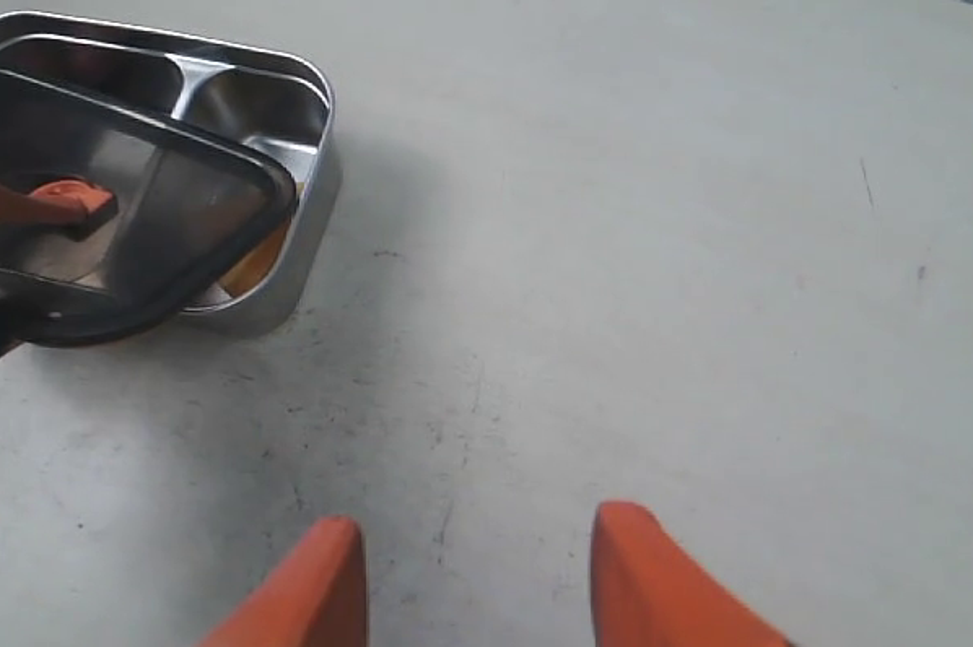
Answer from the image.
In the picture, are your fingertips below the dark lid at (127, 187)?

Yes.

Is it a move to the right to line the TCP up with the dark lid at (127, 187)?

No.

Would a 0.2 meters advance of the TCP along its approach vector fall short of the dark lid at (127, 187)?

Yes.

